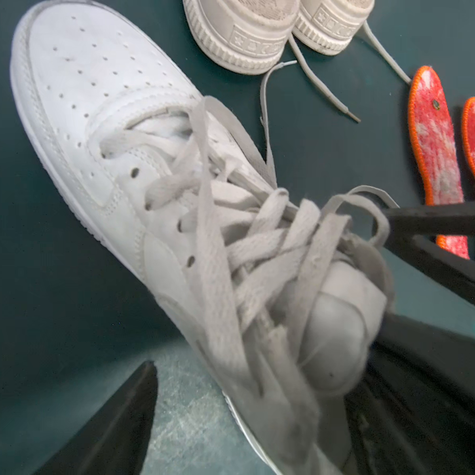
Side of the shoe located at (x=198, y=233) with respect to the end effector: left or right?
Left.
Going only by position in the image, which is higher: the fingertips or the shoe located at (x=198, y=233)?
The shoe located at (x=198, y=233).
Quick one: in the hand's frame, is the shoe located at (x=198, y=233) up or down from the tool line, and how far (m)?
0.052 m up.
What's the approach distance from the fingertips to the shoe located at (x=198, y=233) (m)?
0.009 m.
